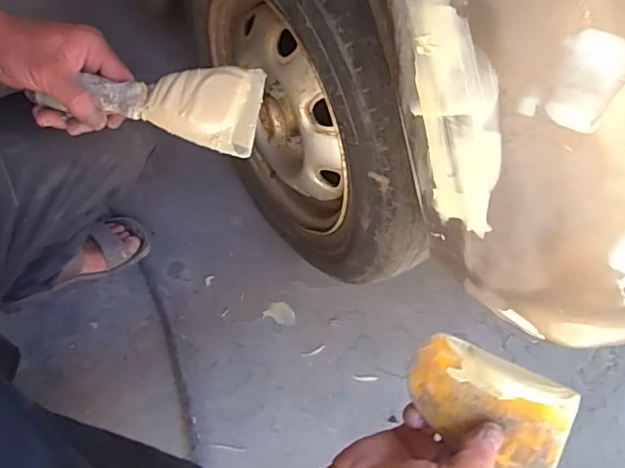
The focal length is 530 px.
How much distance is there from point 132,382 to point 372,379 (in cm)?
35.1

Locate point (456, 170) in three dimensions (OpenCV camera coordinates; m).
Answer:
(0.108, -0.048, 0.398)

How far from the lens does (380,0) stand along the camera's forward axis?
0.364 metres

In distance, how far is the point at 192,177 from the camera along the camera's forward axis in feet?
3.067

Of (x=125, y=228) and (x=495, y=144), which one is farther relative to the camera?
(x=125, y=228)

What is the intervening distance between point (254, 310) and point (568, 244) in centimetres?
54.5

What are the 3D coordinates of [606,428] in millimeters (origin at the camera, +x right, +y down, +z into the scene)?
(434, 287, 792)

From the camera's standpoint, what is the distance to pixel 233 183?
0.935m

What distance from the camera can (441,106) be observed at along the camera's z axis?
366 mm

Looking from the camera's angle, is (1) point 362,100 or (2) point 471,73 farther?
(1) point 362,100

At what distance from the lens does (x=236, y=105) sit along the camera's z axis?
1.381ft

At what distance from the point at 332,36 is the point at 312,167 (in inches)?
8.55

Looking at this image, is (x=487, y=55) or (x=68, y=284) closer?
(x=487, y=55)

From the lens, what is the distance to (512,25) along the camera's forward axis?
0.306m

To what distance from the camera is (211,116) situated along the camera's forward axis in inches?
16.45

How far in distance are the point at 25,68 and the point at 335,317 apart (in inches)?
22.83

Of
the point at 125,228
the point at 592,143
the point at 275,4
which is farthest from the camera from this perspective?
the point at 125,228

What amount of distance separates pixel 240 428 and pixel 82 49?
535 millimetres

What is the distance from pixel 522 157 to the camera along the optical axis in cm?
35.6

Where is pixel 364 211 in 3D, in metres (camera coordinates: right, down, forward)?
(0.058, -0.025, 0.592)

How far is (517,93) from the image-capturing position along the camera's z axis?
1.073 ft

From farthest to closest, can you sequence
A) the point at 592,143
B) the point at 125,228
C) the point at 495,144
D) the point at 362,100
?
the point at 125,228, the point at 362,100, the point at 495,144, the point at 592,143

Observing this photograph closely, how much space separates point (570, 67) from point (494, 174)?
9.6 cm
